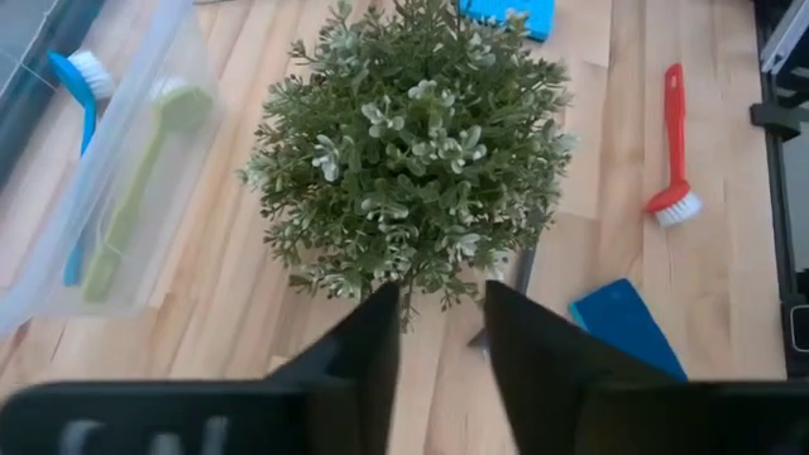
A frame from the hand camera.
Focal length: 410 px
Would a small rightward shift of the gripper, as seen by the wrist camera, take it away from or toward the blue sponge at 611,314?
Toward.
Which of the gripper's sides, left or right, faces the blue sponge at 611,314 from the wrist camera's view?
Right.
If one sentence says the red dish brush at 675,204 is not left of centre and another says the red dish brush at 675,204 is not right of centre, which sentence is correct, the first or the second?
The first.
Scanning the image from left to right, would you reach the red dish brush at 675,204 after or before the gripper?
After.
